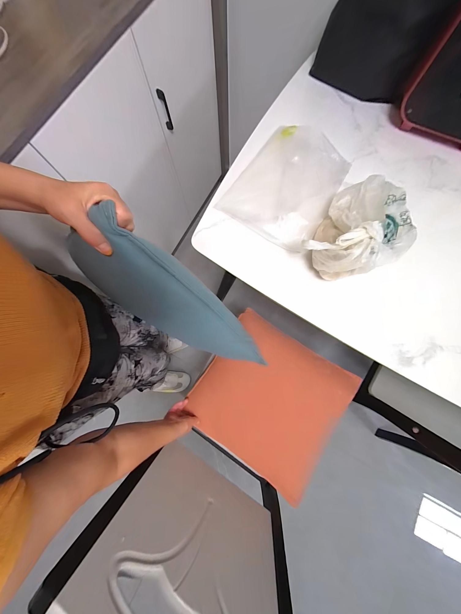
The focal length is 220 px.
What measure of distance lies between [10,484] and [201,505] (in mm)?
440

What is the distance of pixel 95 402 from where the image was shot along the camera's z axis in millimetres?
502

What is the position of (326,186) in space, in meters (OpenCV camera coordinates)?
(0.239, -0.300, 0.537)

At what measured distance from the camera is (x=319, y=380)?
65.0 centimetres

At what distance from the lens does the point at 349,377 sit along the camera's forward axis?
657 mm

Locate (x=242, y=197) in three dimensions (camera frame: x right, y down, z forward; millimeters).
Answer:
(31, -271, 535)

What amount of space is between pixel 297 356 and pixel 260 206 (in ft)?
1.495

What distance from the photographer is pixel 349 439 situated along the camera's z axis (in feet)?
3.694

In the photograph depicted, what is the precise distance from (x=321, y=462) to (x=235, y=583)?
0.959m

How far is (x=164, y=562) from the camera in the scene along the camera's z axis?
0.348 metres

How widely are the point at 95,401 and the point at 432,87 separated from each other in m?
1.041

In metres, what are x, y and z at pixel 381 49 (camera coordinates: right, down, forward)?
(0.331, -0.564, 0.473)

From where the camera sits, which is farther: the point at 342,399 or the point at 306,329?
the point at 306,329

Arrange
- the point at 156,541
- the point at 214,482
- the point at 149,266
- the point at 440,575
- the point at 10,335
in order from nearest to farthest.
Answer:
the point at 10,335 < the point at 149,266 < the point at 156,541 < the point at 214,482 < the point at 440,575

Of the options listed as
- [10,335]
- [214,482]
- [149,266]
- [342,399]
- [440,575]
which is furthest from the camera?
[440,575]

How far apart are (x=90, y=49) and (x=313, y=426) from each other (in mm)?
1086

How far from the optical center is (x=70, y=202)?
24.1 centimetres

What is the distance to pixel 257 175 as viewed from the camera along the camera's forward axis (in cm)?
53.6

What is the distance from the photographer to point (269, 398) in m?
0.667

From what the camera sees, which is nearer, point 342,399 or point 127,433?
point 127,433

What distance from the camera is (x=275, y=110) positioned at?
0.588 metres

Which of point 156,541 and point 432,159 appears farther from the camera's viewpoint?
point 432,159

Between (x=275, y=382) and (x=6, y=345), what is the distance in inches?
24.76
